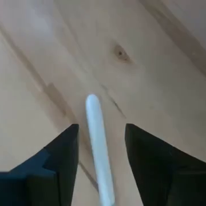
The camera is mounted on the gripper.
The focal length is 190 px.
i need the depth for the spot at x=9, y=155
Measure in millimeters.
181 millimeters
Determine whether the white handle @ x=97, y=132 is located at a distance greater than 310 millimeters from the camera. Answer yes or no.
no
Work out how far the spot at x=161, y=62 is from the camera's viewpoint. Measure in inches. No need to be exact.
6 inches
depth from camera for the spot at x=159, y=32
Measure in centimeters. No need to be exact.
15 centimeters
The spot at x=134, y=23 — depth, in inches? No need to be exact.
6 inches
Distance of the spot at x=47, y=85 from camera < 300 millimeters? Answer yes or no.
yes
